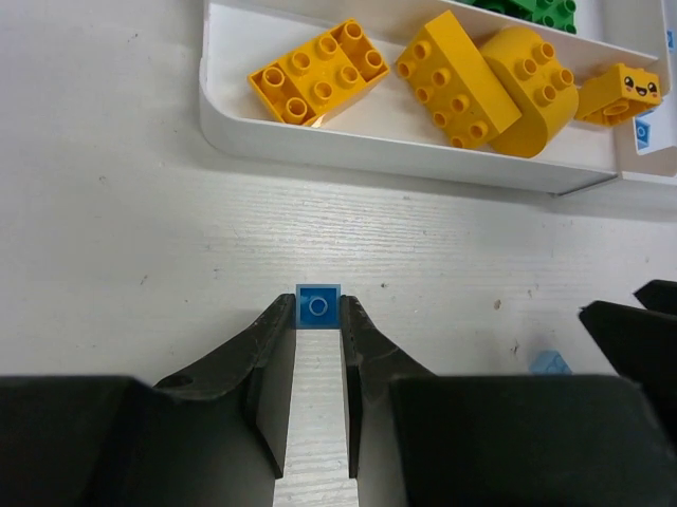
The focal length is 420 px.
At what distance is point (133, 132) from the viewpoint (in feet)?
0.578

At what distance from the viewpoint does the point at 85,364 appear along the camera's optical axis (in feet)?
0.523

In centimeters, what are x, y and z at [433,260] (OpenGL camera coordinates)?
(4.9, 0.0, -21.8)

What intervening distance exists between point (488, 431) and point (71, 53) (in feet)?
0.698

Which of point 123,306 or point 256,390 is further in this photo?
point 123,306

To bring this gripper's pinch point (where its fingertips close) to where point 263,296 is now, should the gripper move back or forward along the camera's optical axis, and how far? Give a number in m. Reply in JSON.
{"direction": "forward", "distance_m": 0.037}

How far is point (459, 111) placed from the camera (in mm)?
203

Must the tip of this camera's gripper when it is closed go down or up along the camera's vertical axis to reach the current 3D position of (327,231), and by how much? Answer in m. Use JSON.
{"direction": "up", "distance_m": 0.030}

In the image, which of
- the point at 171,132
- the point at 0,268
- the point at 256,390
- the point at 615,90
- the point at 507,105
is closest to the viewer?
the point at 256,390

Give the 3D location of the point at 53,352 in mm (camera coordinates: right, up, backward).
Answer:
(-110, -35, -156)

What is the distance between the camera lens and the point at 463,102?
0.649 ft

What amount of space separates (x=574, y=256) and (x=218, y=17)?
23.8 cm

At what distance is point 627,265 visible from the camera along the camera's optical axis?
26.7 centimetres

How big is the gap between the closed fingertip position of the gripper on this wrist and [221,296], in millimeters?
55

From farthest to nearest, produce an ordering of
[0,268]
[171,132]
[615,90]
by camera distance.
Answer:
1. [615,90]
2. [171,132]
3. [0,268]

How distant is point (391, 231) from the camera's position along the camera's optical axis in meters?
0.212

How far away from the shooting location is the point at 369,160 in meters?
0.193

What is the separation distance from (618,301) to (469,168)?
0.143m

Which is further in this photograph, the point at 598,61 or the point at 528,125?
the point at 598,61

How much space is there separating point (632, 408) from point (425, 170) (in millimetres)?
187

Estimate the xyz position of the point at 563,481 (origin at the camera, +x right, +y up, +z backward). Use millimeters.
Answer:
(16, -16, -29)

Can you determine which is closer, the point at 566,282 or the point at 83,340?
the point at 83,340

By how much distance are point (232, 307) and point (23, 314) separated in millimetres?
77

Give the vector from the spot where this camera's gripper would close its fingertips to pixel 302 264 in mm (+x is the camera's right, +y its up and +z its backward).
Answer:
(-12, 14, -45)

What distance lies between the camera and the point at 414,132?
0.220 metres

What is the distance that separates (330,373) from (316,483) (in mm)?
48

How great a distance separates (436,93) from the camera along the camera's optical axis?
21.1 cm
